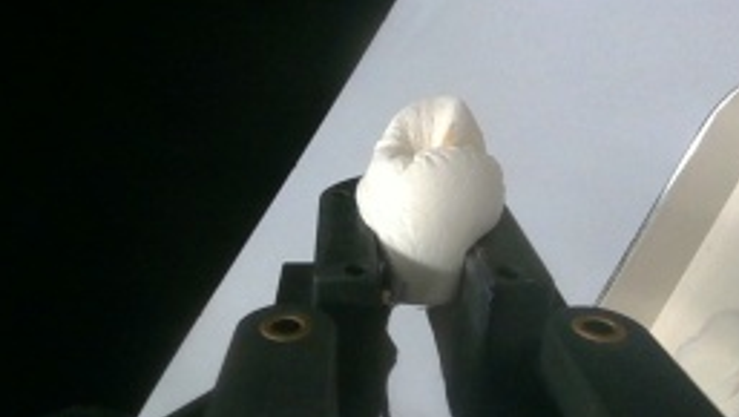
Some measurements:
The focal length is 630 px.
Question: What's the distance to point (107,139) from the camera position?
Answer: approx. 35in

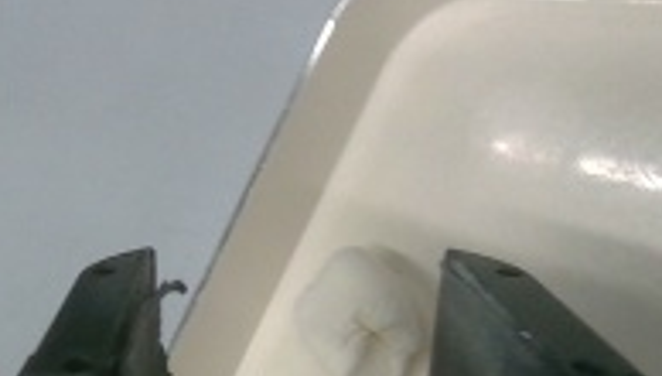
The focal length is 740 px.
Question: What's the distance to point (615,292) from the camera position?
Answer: approx. 6in

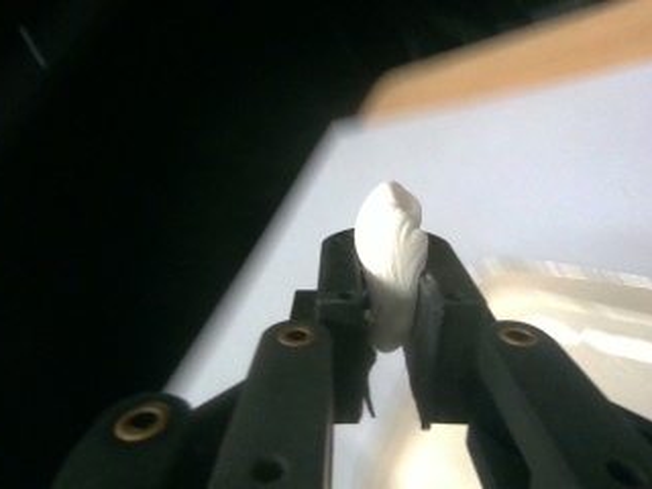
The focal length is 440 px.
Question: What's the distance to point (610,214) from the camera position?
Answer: approx. 9in

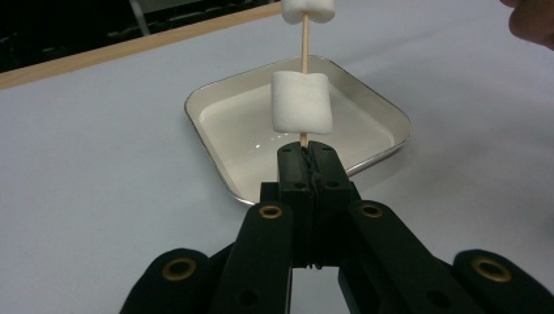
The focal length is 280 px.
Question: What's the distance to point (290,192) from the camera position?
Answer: approx. 3in

